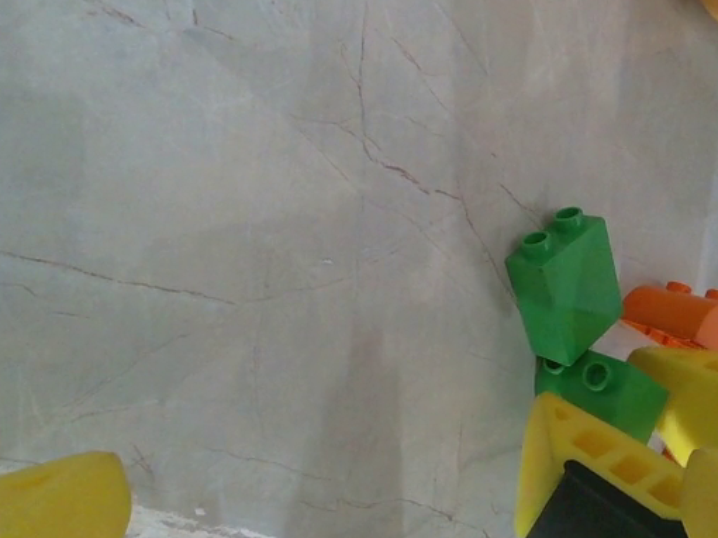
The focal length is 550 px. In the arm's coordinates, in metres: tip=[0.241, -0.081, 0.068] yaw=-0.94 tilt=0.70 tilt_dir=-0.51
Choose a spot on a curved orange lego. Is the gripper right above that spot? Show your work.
Curved orange lego: at (680, 318)
Spot straight below the gripper: (270, 385)
Error right in the image: about 0.143 m
Error up in the image: about -0.002 m
Image right, in the arm's axes = (cos(yaw), sin(yaw)) = (cos(-0.94), sin(-0.94)) = (0.590, -0.808)
Image up, in the arm's axes = (-sin(yaw), cos(yaw)) = (0.808, 0.590)
Move = error right * image right + error up * image up = 0.143 * (0.590, -0.808) + (-0.002) * (0.808, 0.590) = (0.083, -0.117) m
Goal = tip + move = (0.241, -0.081) + (0.083, -0.117) = (0.324, -0.198) m
Length of the move = sqrt(0.083^2 + (-0.117)^2) = 0.143 m
Lined up (within 0.02 m)? 0.143 >= 0.02, so no
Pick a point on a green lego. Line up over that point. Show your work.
Green lego: at (562, 272)
Spot straight below the gripper: (270, 385)
Error right in the image: about 0.086 m
Error up in the image: about 0.020 m
Image right, in the arm's axes = (cos(yaw), sin(yaw)) = (cos(-0.94), sin(-0.94)) = (0.590, -0.808)
Image up, in the arm's axes = (-sin(yaw), cos(yaw)) = (0.808, 0.590)
Move = error right * image right + error up * image up = 0.086 * (0.590, -0.808) + 0.020 * (0.808, 0.590) = (0.067, -0.058) m
Goal = tip + move = (0.241, -0.081) + (0.067, -0.058) = (0.308, -0.139) m
Length of the move = sqrt(0.067^2 + (-0.058)^2) = 0.089 m
Lined up already (within 0.02 m)? 0.089 >= 0.02, so no
